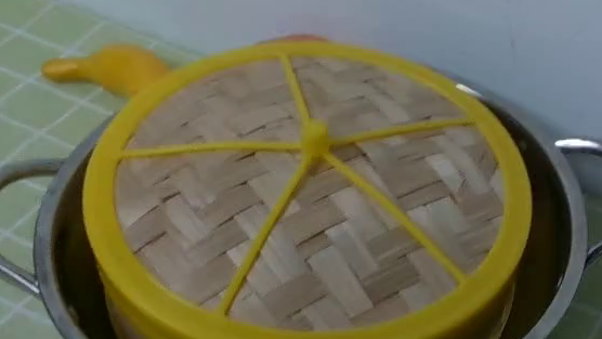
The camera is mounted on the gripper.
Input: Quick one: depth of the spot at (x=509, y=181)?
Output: 506 mm.
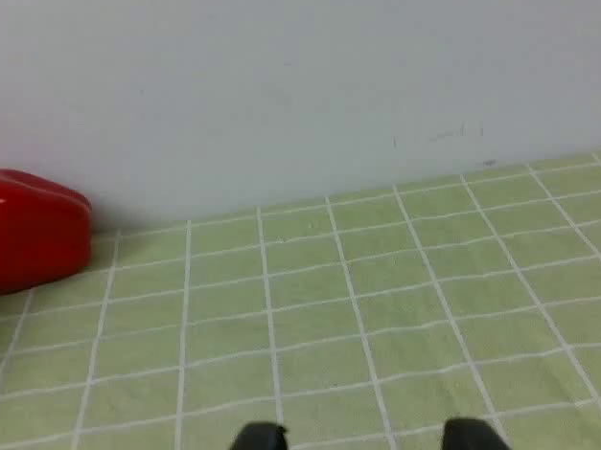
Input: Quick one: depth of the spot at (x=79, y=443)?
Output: 402 mm.
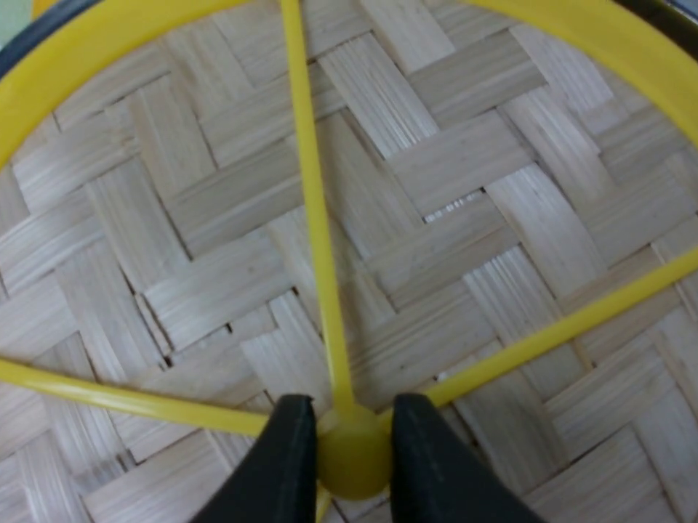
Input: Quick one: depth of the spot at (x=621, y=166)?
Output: 136 mm.
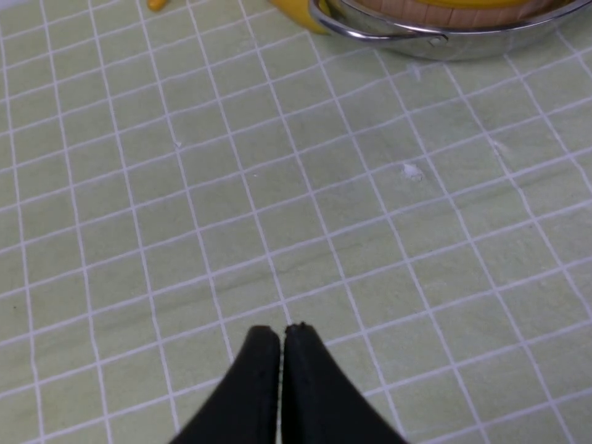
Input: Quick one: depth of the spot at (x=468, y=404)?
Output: 360 mm.
